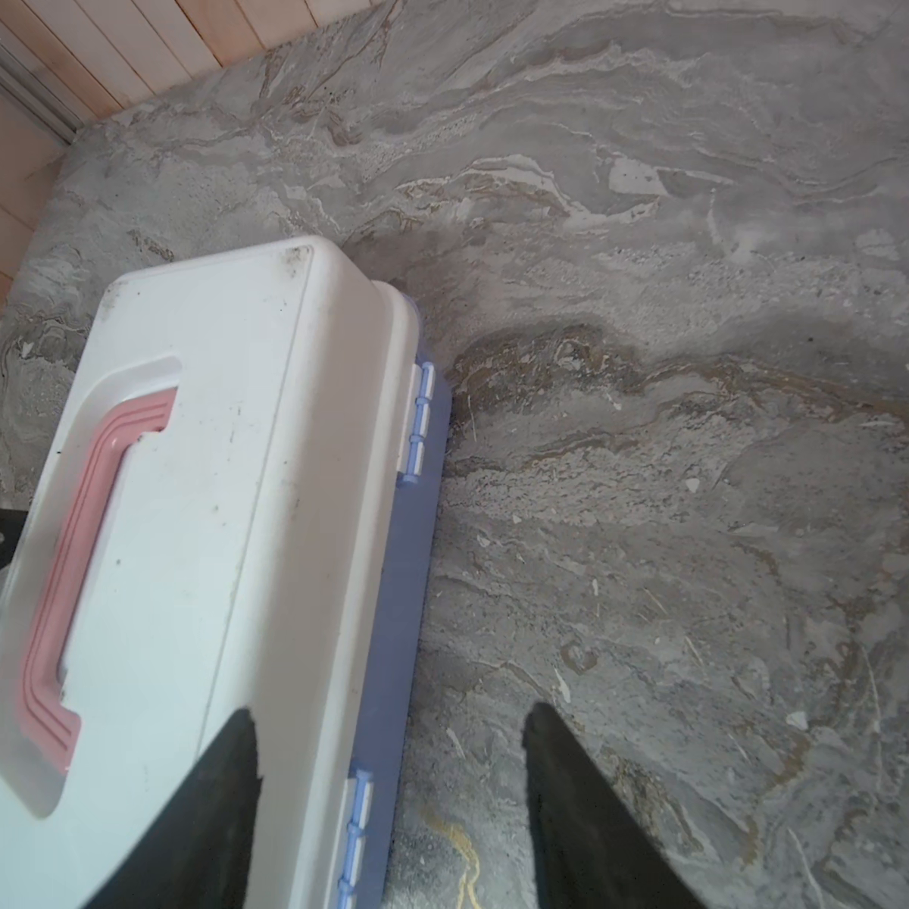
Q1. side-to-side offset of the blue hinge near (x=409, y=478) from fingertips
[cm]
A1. right 1.4 cm

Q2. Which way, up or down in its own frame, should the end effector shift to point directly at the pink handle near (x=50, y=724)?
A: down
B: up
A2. A

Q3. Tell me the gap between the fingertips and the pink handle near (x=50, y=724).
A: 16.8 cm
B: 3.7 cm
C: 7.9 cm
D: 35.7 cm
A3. A

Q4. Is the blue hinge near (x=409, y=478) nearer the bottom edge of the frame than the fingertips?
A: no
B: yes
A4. A

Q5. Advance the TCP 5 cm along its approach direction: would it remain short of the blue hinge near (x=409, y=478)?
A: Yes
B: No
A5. A

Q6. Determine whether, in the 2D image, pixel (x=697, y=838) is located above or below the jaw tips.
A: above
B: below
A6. B

